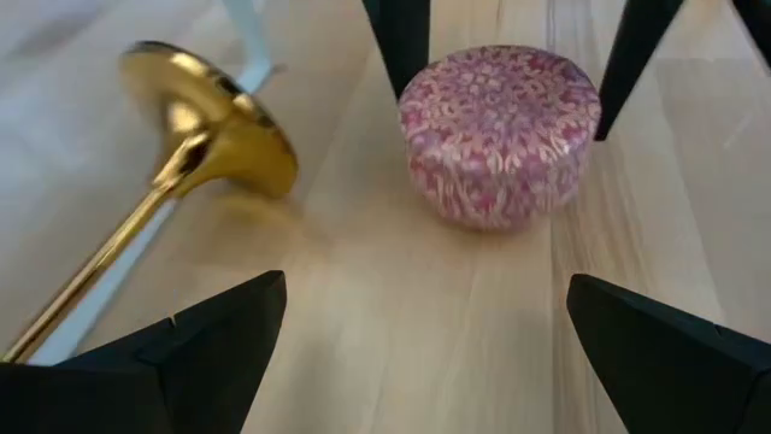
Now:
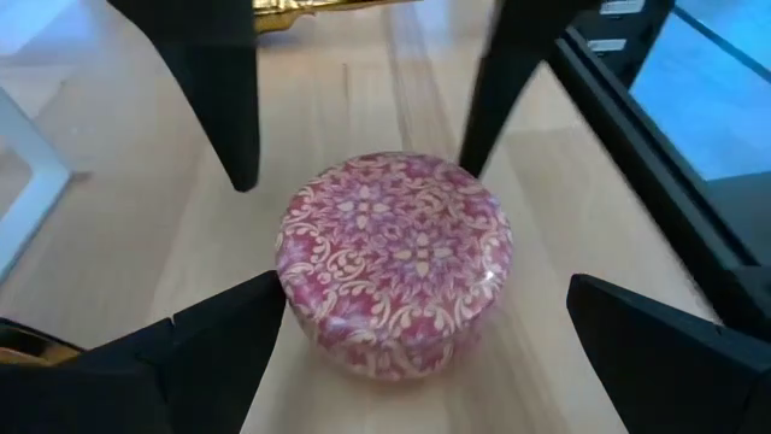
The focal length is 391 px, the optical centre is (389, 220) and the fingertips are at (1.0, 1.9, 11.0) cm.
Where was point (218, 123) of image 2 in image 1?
[383, 19]
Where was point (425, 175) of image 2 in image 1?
[545, 68]
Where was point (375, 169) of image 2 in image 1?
[504, 55]
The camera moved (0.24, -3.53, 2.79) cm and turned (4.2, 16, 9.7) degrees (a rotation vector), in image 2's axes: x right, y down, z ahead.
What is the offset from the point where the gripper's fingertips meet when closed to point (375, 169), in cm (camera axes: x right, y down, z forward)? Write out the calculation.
Same point in image 1: (504, 55)
Lens distortion: small
Without the rotation = (504, 55) rotated by (-4.2, -16, -9.7) degrees = (366, 85)
Shift in y = 85 − 169 = -84 px
Pixels from centre = 85 − 220 = -135 px
Depth = (focal length × move down − pixels from centre × move ahead) ÷ shift = (391 × (-3.53) − (-135) × 2.79) ÷ (-84) = (-1380.23 − (-376.65)) ÷ (-84) = -1003.58 ÷ (-84) = 11.9 cm
Right of the camera = (x − centre x) × depth ÷ focal length = (375 − 389) × 11.9 ÷ 391 = -0.4 cm
Down from the camera = (y − centre y) × depth ÷ focal length = (169 − 220) × 11.9 ÷ 391 = -1.6 cm
Offset = (right, down, depth) − fingertips = (-0.4, -1.6, 11.9) − (1.0, 1.9, 11.0) = (-1.4, -3.5, 0.9) cm
Between the fingers? no
